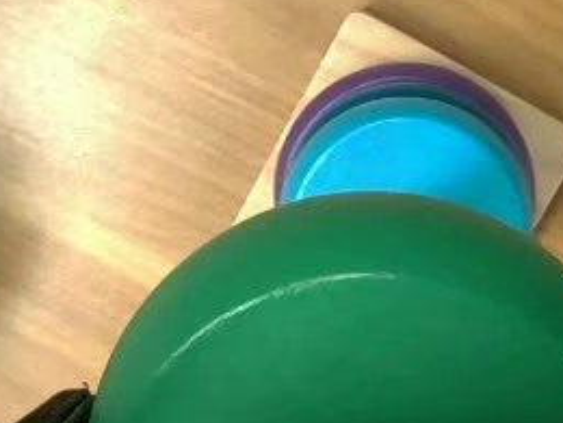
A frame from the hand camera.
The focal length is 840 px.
How much farther point x=118, y=129 is than point x=514, y=274 from the camera: 20.8 cm.
The vector from point x=514, y=274 to point x=29, y=311 has a length of 25.3 cm.
From the viewpoint of this photo, point x=29, y=311 is 30.8 cm away.
